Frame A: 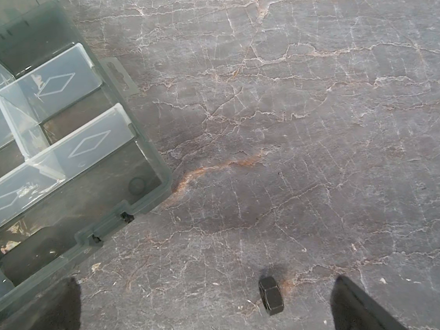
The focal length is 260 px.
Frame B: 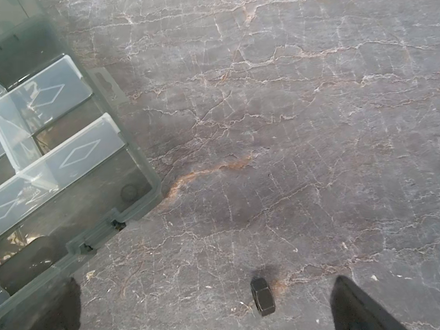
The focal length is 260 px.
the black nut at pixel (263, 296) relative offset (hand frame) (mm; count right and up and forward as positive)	[+44, -87, +61]
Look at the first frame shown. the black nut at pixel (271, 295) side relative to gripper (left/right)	right
